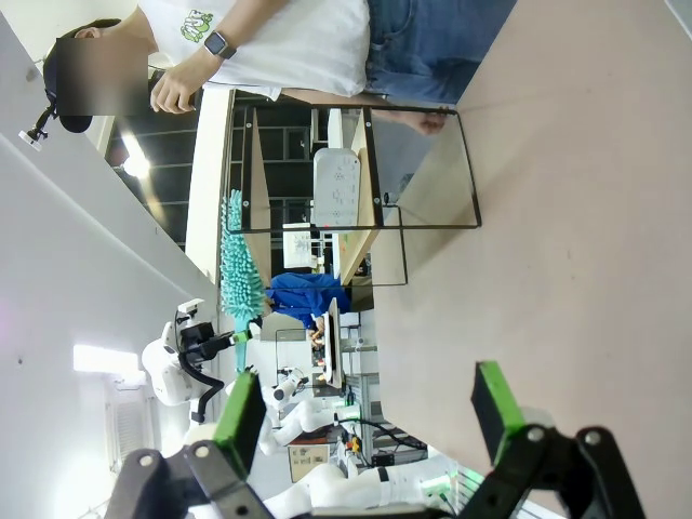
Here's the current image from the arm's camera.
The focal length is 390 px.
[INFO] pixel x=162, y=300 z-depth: 146 inches
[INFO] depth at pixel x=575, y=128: 13 inches
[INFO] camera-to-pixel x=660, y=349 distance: 9 inches
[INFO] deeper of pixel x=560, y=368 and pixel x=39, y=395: Pixel x=39, y=395
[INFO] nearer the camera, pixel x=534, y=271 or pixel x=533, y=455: Pixel x=533, y=455
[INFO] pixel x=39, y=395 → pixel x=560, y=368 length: 93 inches
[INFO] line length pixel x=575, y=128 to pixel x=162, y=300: 158 inches
